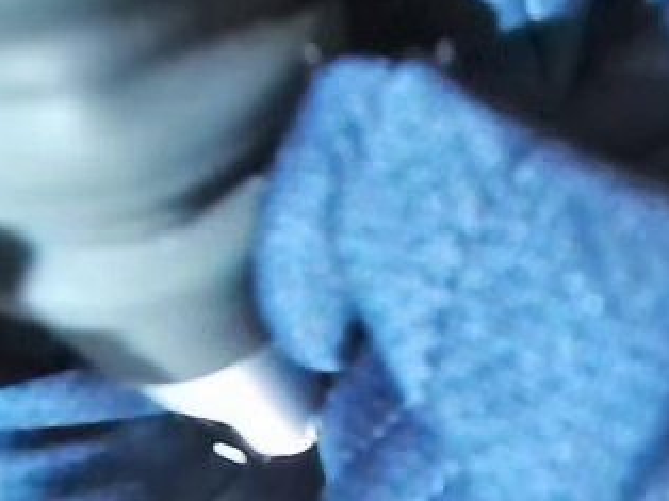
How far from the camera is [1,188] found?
62 millimetres

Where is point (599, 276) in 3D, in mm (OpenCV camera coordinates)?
(20, 2, 49)

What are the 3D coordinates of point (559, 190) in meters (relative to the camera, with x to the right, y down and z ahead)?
(0.017, -0.005, 0.052)

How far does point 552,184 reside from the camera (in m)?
0.052

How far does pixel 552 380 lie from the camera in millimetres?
50

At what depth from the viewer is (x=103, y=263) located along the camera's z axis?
2.69 inches

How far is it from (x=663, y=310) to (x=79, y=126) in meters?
0.046

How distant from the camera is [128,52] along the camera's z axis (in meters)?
0.055

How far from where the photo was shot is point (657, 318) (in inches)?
1.83

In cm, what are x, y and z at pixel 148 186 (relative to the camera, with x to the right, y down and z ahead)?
(-1.6, -0.5, 6.3)

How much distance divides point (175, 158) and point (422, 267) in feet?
0.076

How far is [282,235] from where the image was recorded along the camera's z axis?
65 millimetres

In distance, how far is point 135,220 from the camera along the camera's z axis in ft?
0.214

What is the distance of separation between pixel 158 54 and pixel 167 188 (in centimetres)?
1.2

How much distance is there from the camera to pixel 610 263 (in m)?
0.049
